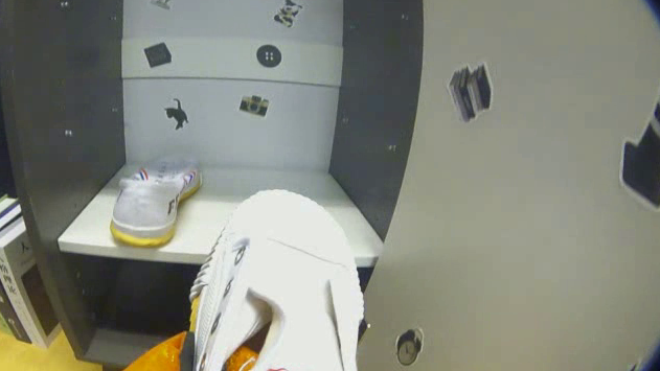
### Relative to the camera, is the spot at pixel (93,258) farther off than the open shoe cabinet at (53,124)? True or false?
True.

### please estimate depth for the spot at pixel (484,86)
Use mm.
Approximately 203 millimeters.

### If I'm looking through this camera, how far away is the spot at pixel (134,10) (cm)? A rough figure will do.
Approximately 40 centimeters.

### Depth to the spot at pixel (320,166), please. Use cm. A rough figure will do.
Approximately 58 centimeters.

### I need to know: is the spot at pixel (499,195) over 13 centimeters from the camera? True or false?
True.

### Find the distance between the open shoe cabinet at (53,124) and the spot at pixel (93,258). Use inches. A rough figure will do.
Approximately 8 inches.

